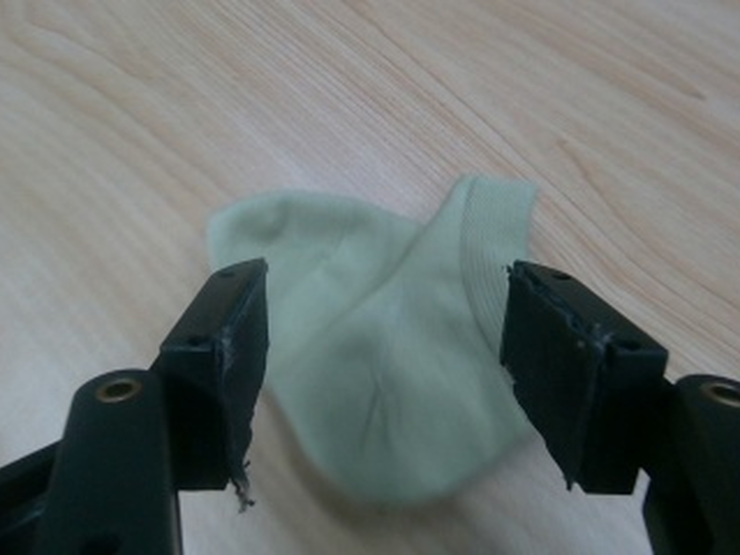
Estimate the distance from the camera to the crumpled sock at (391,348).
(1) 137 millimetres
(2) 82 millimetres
(1)
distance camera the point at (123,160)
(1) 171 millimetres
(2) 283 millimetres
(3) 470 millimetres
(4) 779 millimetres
(1)
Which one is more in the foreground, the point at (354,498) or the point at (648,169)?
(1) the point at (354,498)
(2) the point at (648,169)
(1)
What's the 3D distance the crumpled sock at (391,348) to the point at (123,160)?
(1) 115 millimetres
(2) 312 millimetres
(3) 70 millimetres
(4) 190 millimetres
(1)
